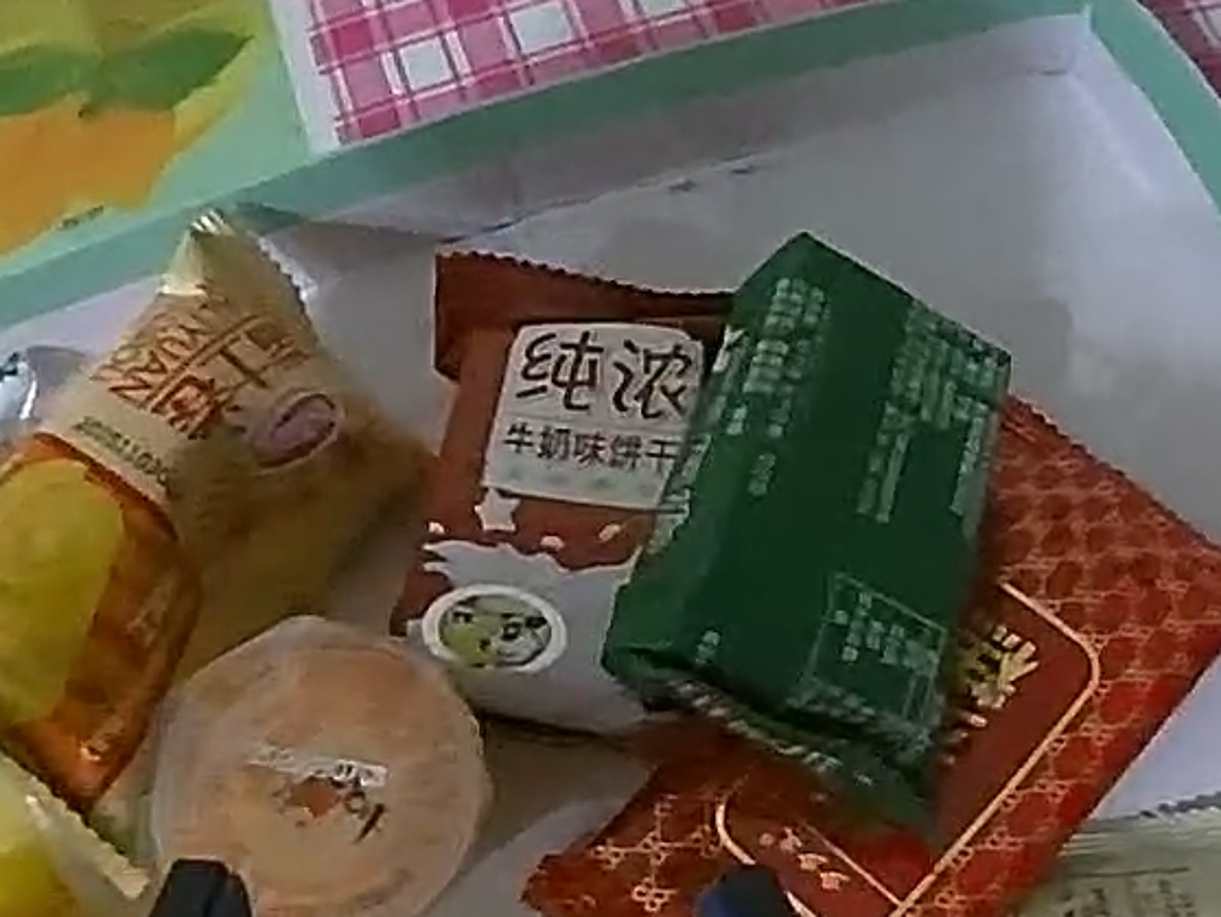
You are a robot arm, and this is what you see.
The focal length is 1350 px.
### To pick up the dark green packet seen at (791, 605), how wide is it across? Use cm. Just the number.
4.4

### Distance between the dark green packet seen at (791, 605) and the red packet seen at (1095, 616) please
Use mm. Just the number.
56

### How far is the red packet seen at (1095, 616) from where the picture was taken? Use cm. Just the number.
18.7

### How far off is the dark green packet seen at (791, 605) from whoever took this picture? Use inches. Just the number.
6.7

